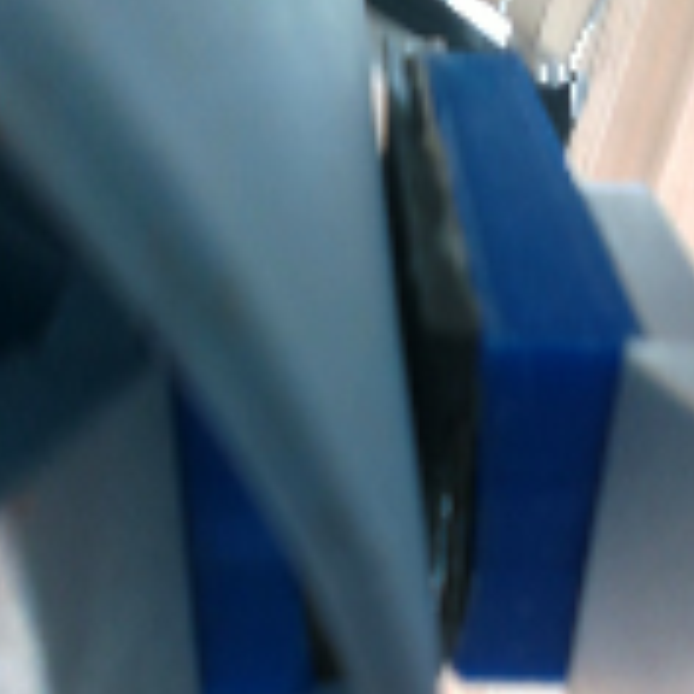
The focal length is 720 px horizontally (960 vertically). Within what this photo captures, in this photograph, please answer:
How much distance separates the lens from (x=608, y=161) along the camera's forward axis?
1.123ft

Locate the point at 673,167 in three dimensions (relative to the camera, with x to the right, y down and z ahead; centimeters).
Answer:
(15.3, -6.3, 34.6)

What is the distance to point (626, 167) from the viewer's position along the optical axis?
0.344 meters

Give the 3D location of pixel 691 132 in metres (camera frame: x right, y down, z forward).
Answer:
(0.159, -0.074, 0.342)

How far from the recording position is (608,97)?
0.335 meters

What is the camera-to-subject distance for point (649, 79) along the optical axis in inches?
13.14

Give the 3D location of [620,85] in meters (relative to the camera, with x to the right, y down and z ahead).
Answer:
(0.124, -0.089, 0.334)

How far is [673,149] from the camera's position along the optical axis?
0.344 metres

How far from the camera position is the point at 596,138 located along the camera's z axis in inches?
13.35

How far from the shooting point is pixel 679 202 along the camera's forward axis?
1.152 ft

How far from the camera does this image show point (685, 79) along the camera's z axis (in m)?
0.335

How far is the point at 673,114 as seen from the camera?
1.113 feet
